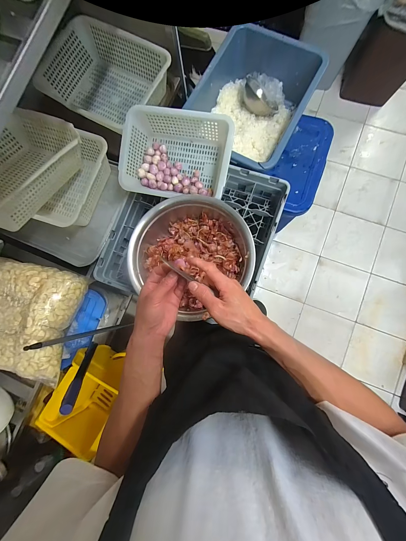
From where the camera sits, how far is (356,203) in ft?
4.462

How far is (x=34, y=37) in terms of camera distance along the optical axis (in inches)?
14.14

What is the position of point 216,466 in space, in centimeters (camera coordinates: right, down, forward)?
(1.2, 17.1, 18.9)

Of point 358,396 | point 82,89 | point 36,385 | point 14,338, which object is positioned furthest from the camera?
point 82,89

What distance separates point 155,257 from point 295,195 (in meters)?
0.634

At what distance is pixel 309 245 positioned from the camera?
1.342 meters

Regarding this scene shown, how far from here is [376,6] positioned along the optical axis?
3.343ft

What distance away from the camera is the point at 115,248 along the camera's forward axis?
2.440ft

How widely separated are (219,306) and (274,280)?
109.3cm

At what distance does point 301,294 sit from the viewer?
4.284 feet

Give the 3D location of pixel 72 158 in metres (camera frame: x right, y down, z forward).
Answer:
(-0.417, -0.357, 0.693)

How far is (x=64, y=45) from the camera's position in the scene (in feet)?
2.434

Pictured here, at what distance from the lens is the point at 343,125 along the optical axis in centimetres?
140.0

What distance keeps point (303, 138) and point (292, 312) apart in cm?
89.5

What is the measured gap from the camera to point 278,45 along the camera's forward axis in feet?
2.617

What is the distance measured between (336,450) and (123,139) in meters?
0.792

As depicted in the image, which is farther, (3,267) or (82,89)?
(82,89)

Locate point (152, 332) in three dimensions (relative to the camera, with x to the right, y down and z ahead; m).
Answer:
(-0.083, 0.102, 0.358)

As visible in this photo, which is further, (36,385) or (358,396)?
(36,385)

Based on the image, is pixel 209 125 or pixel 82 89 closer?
pixel 209 125

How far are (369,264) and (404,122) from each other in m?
0.970

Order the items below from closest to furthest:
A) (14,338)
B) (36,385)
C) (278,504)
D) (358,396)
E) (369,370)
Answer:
(278,504) → (358,396) → (14,338) → (36,385) → (369,370)

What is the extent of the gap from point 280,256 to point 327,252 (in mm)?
284
